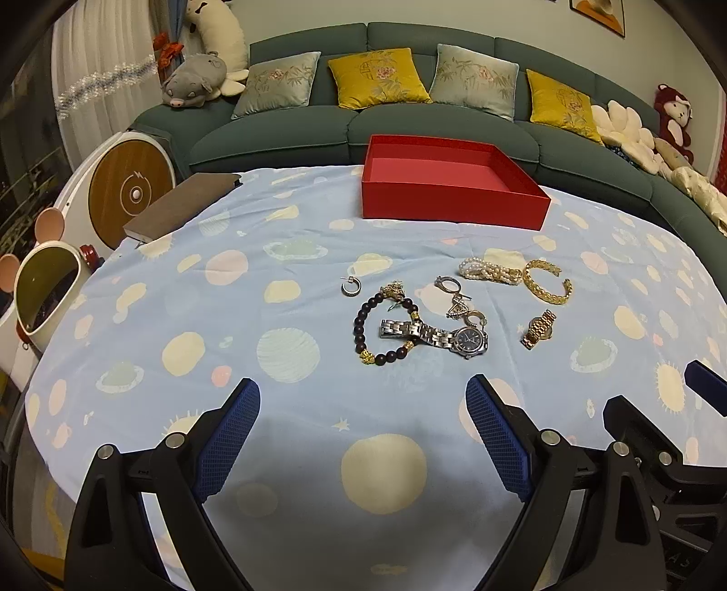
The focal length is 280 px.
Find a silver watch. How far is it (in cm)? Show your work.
Pixel: (468, 341)
Opposite edges: (382, 320), (487, 346)
Size in pixels = √((487 - 382)² + (346 - 320)²) = 108 px
True size ≈ 8.4 cm
Depth = focal length · true size / size in pixels = 280 · 8.4 / 108 = 21.8 cm
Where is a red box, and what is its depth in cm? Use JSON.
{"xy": [445, 192], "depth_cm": 29.4}
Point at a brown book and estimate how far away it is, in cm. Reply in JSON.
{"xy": [203, 189], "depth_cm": 41.5}
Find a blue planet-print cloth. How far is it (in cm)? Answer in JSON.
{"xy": [364, 478], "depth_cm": 14.5}
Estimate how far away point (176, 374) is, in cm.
19.2
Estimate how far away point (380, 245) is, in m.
0.295
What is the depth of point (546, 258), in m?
0.277
